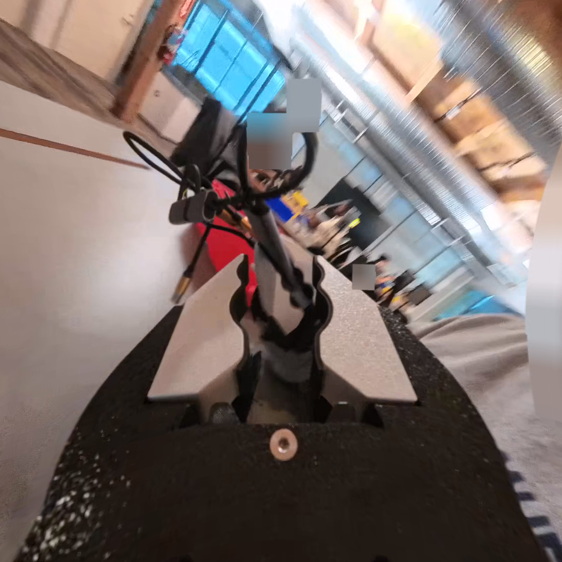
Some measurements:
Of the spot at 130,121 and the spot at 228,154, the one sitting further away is the spot at 130,121.
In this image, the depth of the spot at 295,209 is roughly 2.51 m.
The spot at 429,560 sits 0.04 m from the camera.
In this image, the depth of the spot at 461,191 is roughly 4.28 m.
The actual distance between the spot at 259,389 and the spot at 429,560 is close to 0.30 m.
